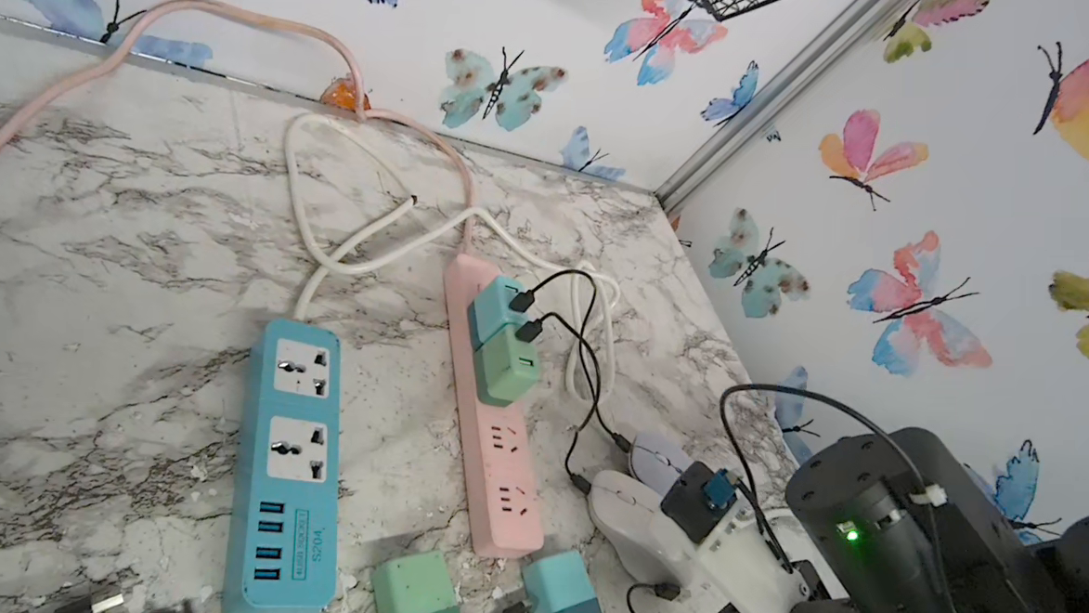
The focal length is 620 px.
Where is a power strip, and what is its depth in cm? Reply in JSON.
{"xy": [278, 588], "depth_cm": 31.1}
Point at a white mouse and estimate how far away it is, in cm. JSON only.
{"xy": [656, 550], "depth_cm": 48.6}
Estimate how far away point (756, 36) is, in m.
0.751
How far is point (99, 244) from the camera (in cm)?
38.5
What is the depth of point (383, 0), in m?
0.544
